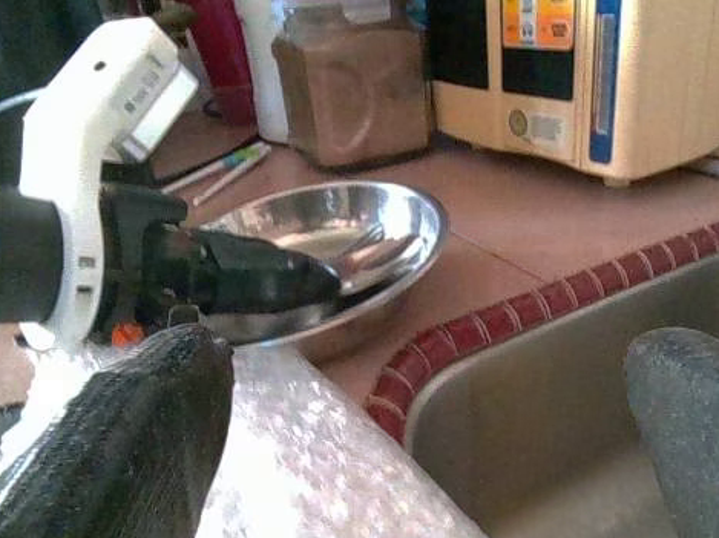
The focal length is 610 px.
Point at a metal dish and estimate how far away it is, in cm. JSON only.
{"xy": [322, 219], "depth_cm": 35.5}
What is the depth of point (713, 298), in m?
0.367
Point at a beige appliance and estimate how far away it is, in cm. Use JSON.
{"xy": [612, 71], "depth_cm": 36.4}
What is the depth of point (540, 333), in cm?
31.3
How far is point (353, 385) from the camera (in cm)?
26.1
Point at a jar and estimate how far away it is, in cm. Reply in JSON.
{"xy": [347, 46], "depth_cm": 47.4}
